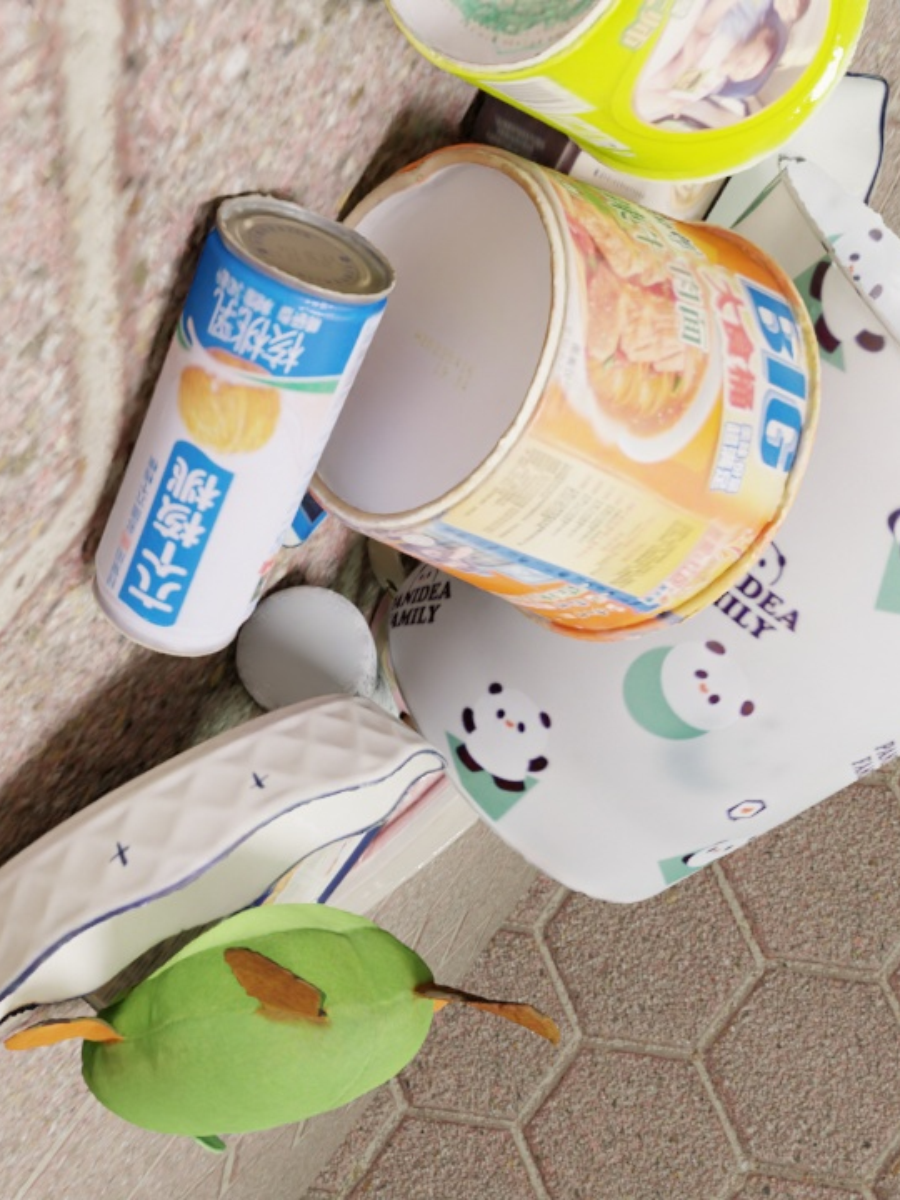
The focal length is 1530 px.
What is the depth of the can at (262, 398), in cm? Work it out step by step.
Edges: (318, 212), (149, 648)
Real size ≈ 14.0 cm
Apparent size = sqrt((318 - 149)^2 + (648 - 212)^2) = 468 px
Depth = focal length * real size / apparent size = 1530 * 14.0 / 468 = 45.8 cm
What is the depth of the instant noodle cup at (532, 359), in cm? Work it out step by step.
Edges: (344, 220), (819, 391)
Real size ≈ 16.3 cm
Apparent size = sqrt((819 - 344)^2 + (391 - 220)^2) = 505 px
Depth = focal length * real size / apparent size = 1530 * 16.3 / 505 = 49.4 cm
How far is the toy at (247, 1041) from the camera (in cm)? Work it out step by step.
Edges: (7, 1045), (557, 1031)
Real size ≈ 23.7 cm
Apparent size = sqrt((557 - 7)^2 + (1045 - 1031)^2) = 550 px
Depth = focal length * real size / apparent size = 1530 * 23.7 / 550 = 65.9 cm
